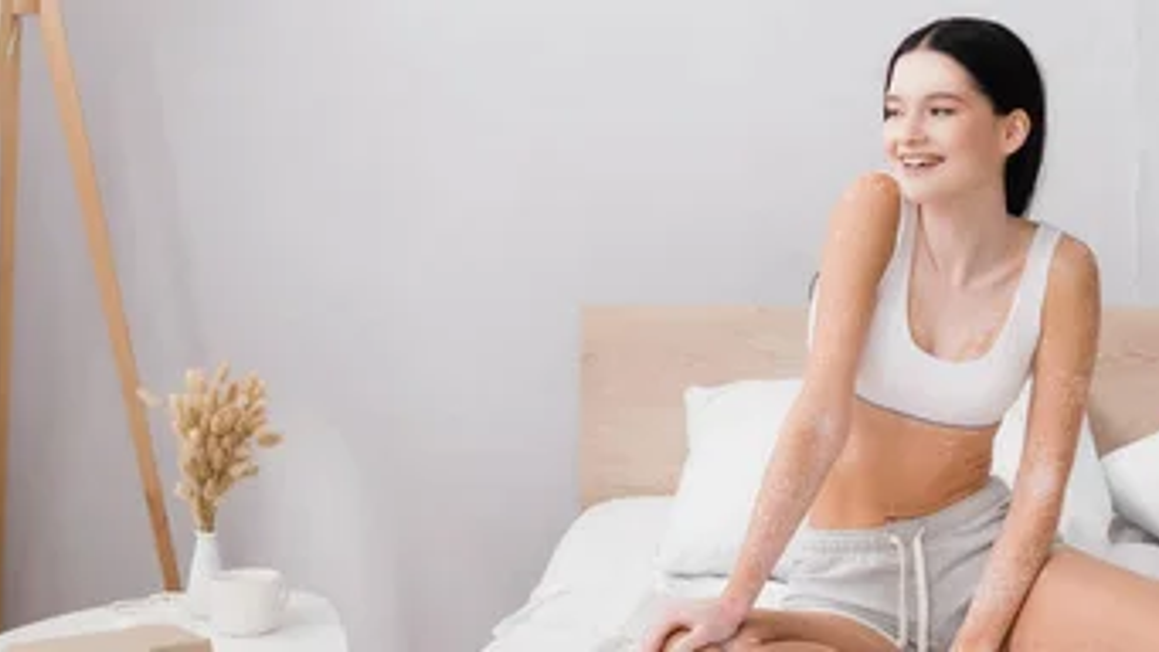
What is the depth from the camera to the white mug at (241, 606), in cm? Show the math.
Opposite edges: (206, 600), (286, 600)
Physical size across the line of sight ≈ 8.7 cm
Apparent size = 286 − 206 = 80 px
Focal length ≈ 1980 px
Depth = focal length × physical size / apparent size = 1980 × 8.7 / 80 = 215.3 cm
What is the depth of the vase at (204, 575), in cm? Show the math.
Opposite edges: (212, 532), (195, 619)
Physical size across the line of sight ≈ 9.9 cm
Apparent size = √((212 − 195)² + (619 − 532)²) = 89 px
Depth = focal length × physical size / apparent size = 1980 × 9.9 / 89 = 220.2 cm
